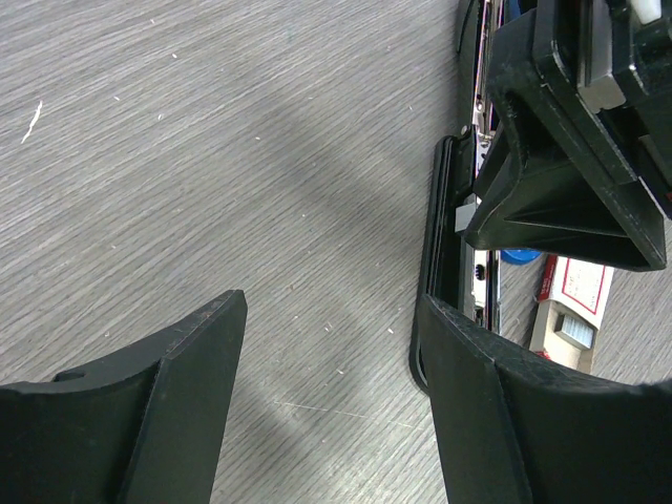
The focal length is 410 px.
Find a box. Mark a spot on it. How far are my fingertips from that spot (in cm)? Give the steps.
Where the fingertips would meet: at (330, 300), depth ≈ 14.9 cm
Box: at (574, 286), depth ≈ 23.6 cm
Forward = object depth - fingertip depth = 23.6 - 14.9 = 8.7 cm
Right of the fingertips ≈ 14.0 cm
Down from the fingertips ≈ 0.2 cm
Distance = √(forward² + right² + down²) = √(8.7² + 14.0² + 0.2²) = 16.5 cm
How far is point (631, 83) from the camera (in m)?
0.083
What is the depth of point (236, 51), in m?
0.251
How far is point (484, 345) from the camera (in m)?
0.093
